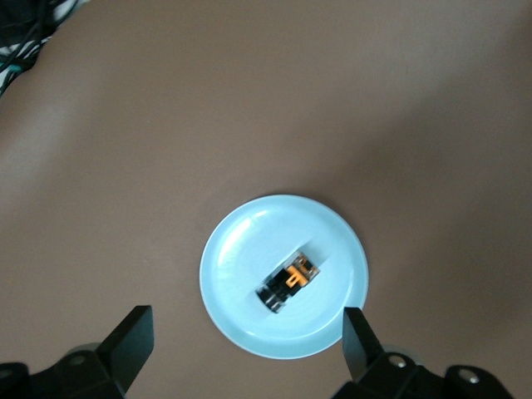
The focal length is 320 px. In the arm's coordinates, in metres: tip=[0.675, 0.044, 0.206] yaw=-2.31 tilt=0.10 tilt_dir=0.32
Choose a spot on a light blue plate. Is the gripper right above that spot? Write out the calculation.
Light blue plate: at (259, 234)
Going straight down, the gripper lands at: (275, 250)
Error right in the picture: about -0.018 m
Error up in the picture: about 0.019 m
Picture right, in the arm's axes = (cos(yaw), sin(yaw)) = (cos(-2.31), sin(-2.31)) = (-0.674, -0.739)
Picture up, in the arm's axes = (-sin(yaw), cos(yaw)) = (0.739, -0.674)
Move = error right * picture right + error up * picture up = -0.018 * (-0.674, -0.739) + 0.019 * (0.739, -0.674) = (0.026, 0.000) m
Target = tip + move = (0.675, 0.044) + (0.026, 0.000) = (0.701, 0.044) m
Length of the move = sqrt(0.026^2 + 0.000^2) = 0.026 m
Lined up (within 0.02 m)? 0.026 >= 0.02, so no
